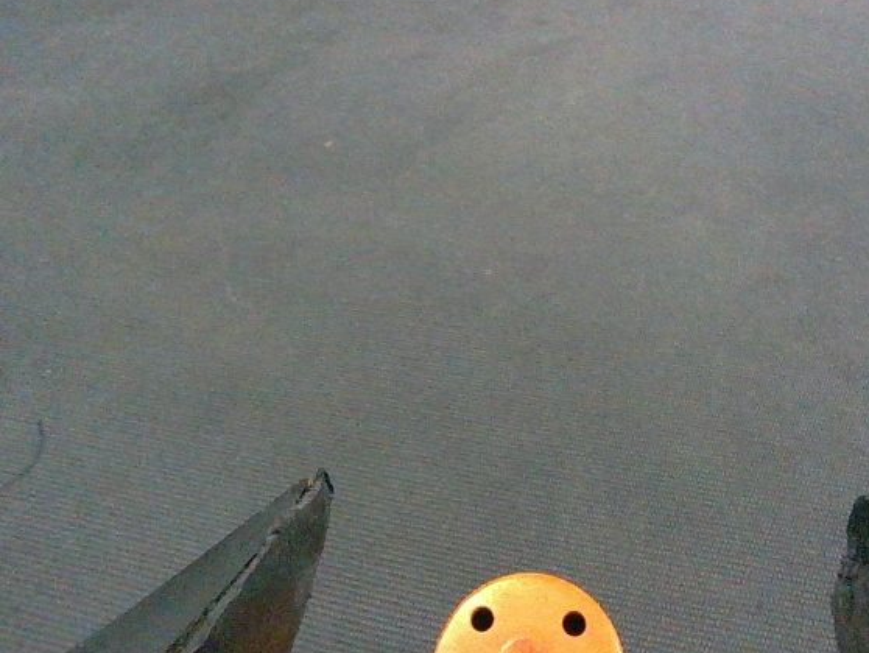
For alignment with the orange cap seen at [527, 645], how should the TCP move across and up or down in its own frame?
The gripper should go 5 millimeters left and 59 millimeters down.

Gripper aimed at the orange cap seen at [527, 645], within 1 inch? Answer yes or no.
no

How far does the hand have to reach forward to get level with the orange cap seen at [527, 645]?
Something like 14 millimeters.

